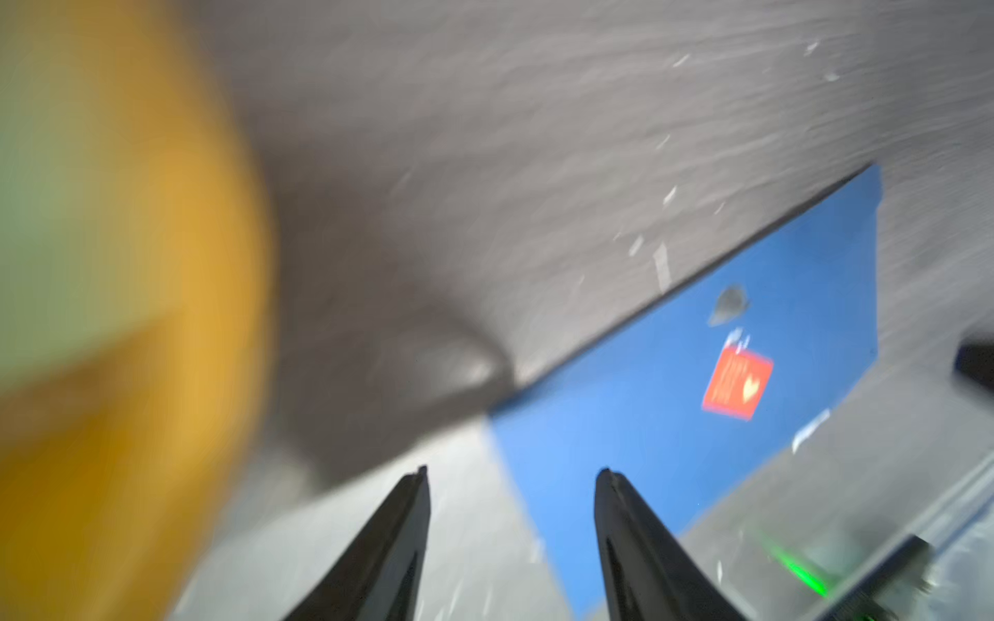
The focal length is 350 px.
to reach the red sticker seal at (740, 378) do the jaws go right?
yes
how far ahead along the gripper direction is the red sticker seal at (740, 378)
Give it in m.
For the fingertips to be even with the red sticker seal at (740, 378), the arm must advance 0.065 meters.
